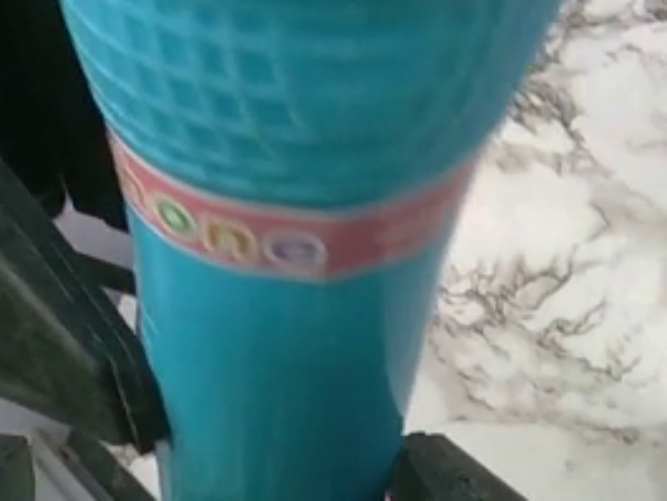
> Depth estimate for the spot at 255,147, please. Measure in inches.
3.1 in
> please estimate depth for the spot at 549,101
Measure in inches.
19.4 in
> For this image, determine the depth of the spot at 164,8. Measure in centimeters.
7.2 cm
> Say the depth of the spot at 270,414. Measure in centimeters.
10.8 cm
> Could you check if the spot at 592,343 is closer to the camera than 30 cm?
nope
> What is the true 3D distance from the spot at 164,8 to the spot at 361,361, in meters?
0.045 m
